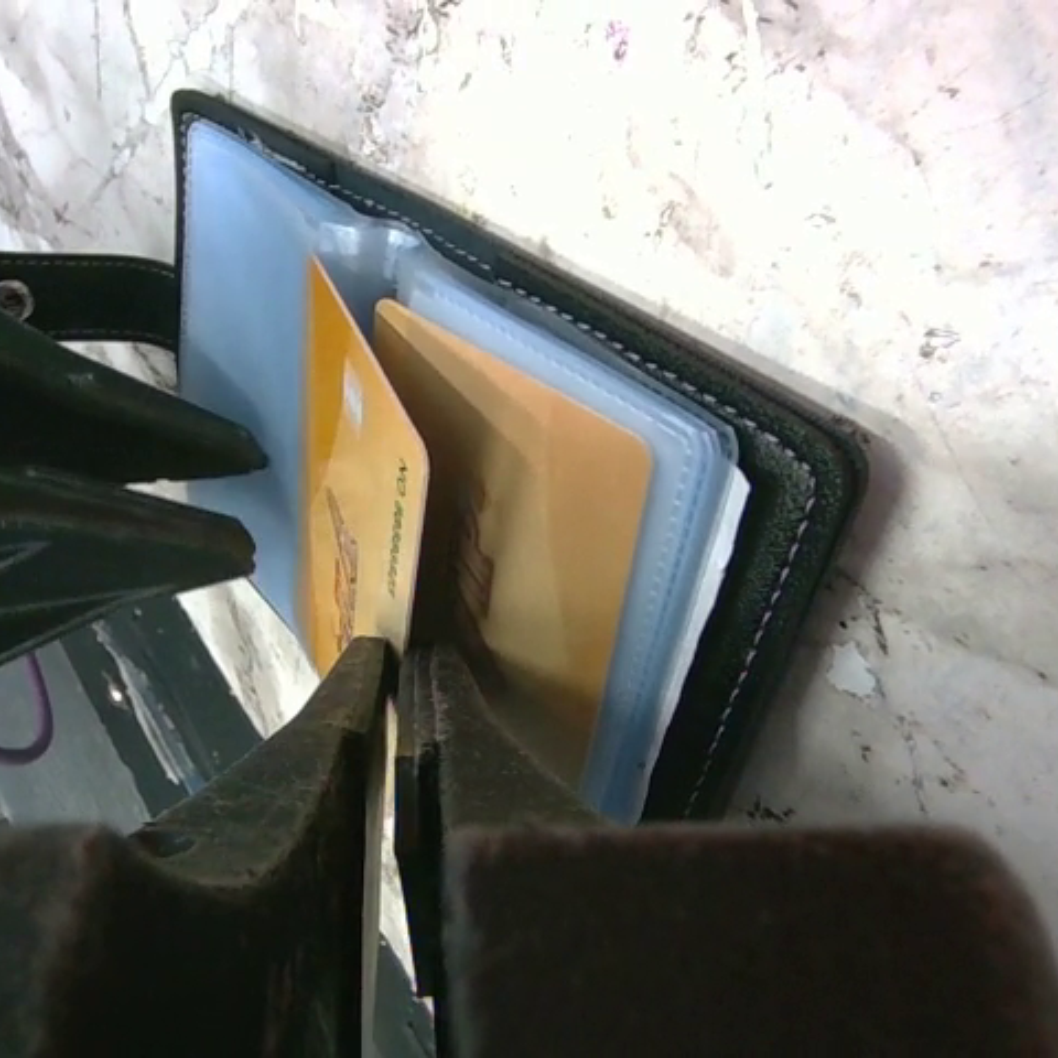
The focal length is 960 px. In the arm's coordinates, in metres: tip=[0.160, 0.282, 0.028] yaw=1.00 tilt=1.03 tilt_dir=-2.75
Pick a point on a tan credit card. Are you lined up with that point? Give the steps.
Tan credit card: at (364, 490)
Where the gripper would land, going straight down: (488, 623)
Error right in the picture ≈ -0.011 m
Error up in the picture ≈ 0.024 m
Picture right, in the arm's axes = (cos(yaw), sin(yaw)) = (cos(1.00), sin(1.00)) = (0.540, 0.841)
Picture up, in the arm's axes = (-sin(yaw), cos(yaw)) = (-0.841, 0.540)
Move = error right · picture right + error up · picture up = -0.011 · (0.540, 0.841) + 0.024 · (-0.841, 0.540) = (-0.026, 0.004) m
Target = tip + move = (0.160, 0.282) + (-0.026, 0.004) = (0.134, 0.286) m
Length of the move = √((-0.026)² + 0.004²) = 0.026 m
Lined up (within 0.02 m)? 0.026 ≥ 0.02, so no
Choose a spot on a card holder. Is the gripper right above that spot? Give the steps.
Card holder: at (261, 219)
Where the gripper would land, going straight down: (488, 623)
Error right in the picture ≈ -0.048 m
Error up in the picture ≈ 0.063 m
Picture right, in the arm's axes = (cos(yaw), sin(yaw)) = (cos(1.00), sin(1.00)) = (0.540, 0.841)
Picture up, in the arm's axes = (-sin(yaw), cos(yaw)) = (-0.841, 0.540)
Move = error right · picture right + error up · picture up = -0.048 · (0.540, 0.841) + 0.063 · (-0.841, 0.540) = (-0.079, -0.006) m
Target = tip + move = (0.160, 0.282) + (-0.079, -0.006) = (0.081, 0.276) m
Length of the move = √((-0.079)² + (-0.006)²) = 0.079 m
Lined up (within 0.02 m)? 0.079 ≥ 0.02, so no
